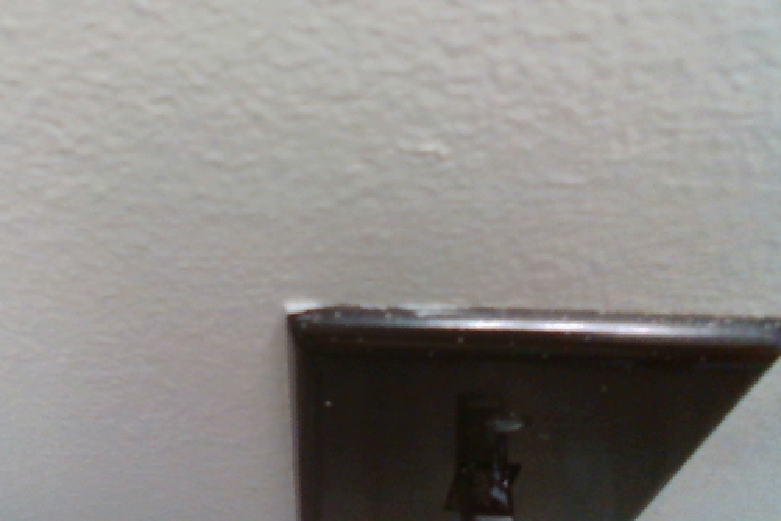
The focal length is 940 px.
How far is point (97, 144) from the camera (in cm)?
10.6
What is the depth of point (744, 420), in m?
0.157
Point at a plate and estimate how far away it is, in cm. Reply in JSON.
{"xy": [409, 442], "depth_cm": 16.1}
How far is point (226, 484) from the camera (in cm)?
19.7
